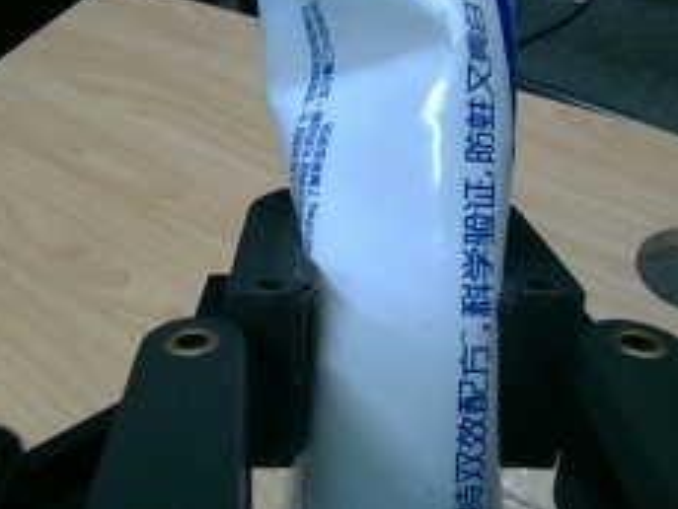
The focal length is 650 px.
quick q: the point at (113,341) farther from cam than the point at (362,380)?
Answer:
yes
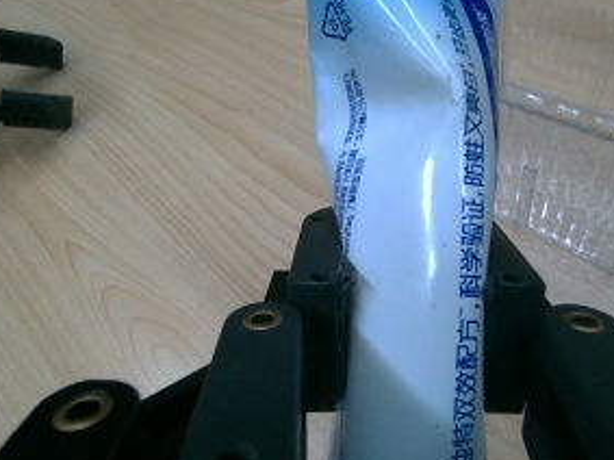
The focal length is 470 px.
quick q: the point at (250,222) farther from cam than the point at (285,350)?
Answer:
yes
